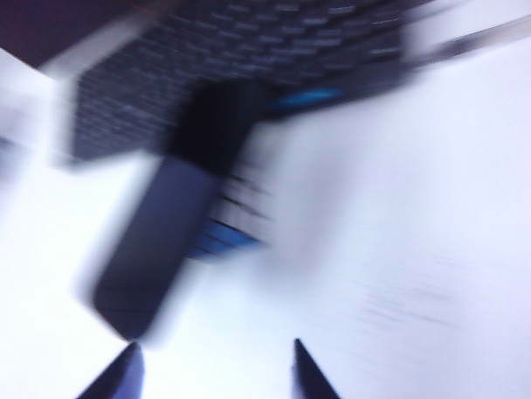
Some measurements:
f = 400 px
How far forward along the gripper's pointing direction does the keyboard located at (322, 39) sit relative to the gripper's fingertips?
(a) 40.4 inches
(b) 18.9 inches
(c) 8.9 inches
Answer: c
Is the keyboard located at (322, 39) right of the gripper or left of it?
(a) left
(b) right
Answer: b
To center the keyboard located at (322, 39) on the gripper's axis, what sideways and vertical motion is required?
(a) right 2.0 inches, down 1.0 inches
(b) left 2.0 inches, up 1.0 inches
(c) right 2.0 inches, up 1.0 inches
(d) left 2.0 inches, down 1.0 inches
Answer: c
